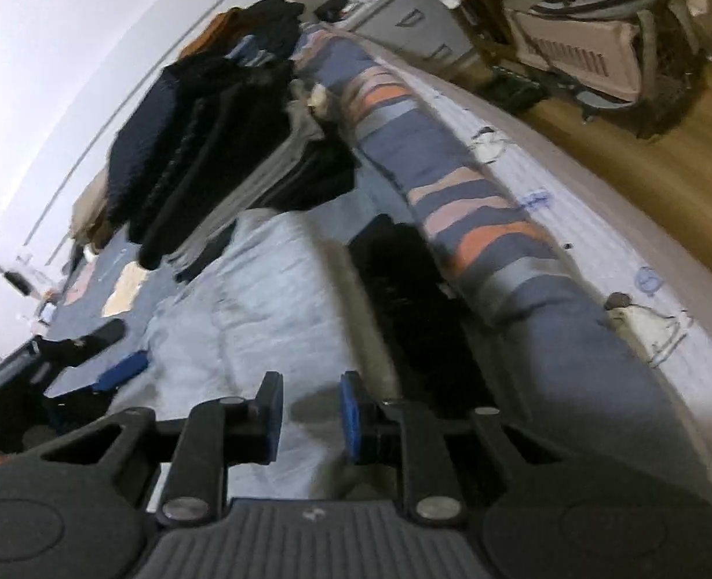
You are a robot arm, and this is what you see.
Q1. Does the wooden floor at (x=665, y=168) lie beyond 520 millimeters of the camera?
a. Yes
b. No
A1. a

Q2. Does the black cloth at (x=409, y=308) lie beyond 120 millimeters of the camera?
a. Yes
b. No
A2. a

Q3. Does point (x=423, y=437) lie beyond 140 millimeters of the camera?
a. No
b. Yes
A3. a

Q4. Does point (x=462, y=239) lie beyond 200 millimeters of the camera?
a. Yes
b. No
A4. a

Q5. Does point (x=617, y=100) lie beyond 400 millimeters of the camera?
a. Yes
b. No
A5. a

